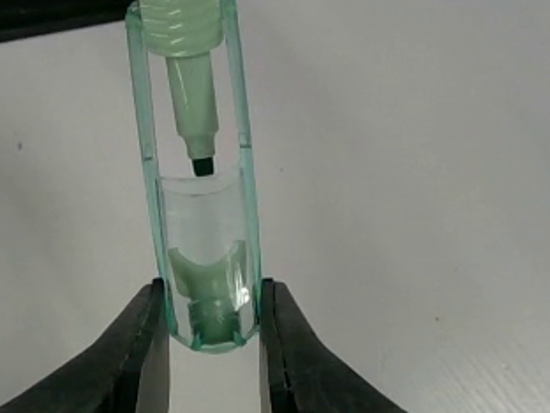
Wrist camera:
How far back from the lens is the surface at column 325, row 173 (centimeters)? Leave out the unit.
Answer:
35.4
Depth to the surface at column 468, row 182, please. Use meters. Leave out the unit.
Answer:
0.355
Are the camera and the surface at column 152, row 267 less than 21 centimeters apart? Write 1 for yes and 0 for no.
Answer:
0
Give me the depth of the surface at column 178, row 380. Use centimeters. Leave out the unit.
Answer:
9.2
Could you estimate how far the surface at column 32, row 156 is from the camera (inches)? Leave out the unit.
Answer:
13.9
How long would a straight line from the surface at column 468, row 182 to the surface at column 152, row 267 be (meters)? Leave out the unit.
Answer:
0.162
